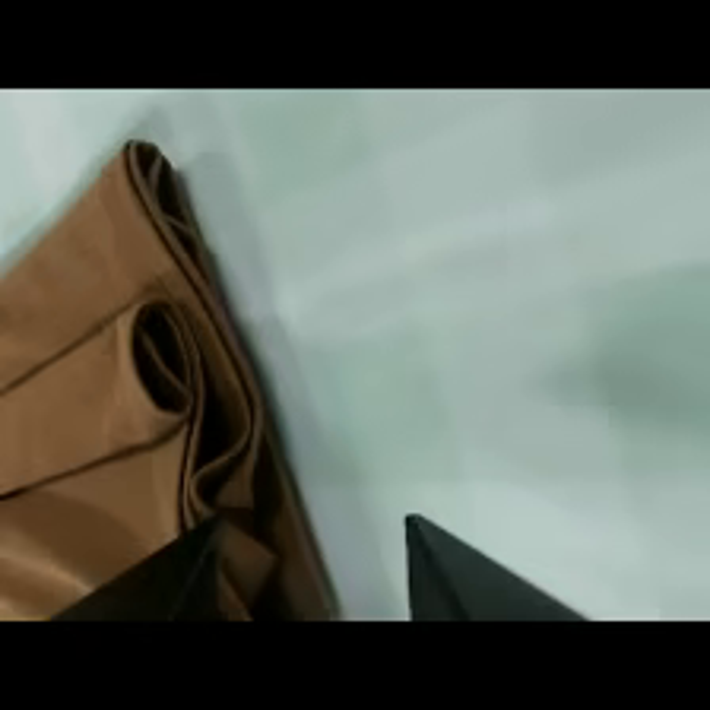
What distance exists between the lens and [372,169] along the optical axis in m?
0.179

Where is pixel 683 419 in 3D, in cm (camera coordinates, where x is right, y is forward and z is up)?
(7.6, 14.8, -0.5)

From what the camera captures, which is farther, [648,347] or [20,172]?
[20,172]

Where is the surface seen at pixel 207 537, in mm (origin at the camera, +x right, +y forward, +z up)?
(-24, 175, -34)

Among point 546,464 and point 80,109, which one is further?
point 80,109

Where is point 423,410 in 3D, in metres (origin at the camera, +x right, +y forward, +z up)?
(0.030, 0.192, -0.004)

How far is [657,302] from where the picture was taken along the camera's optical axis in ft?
0.472

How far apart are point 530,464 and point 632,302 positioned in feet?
0.153

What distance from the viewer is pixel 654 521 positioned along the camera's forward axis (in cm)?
15.8

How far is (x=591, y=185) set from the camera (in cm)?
14.5

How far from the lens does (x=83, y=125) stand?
253 millimetres

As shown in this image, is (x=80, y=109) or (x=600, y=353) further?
(x=80, y=109)

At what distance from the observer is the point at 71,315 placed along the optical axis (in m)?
0.268

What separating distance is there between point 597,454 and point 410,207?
0.237 ft

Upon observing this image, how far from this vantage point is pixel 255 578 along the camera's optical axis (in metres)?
0.234

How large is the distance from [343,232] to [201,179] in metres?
0.057

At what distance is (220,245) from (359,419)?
0.070 m

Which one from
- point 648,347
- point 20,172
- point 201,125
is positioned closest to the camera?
point 648,347

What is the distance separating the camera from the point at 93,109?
247 mm

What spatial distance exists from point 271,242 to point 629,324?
0.103 meters

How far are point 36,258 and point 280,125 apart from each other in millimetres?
120

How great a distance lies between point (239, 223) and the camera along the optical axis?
0.217 m

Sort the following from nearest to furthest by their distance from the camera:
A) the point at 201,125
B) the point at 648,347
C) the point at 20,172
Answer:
the point at 648,347 → the point at 201,125 → the point at 20,172
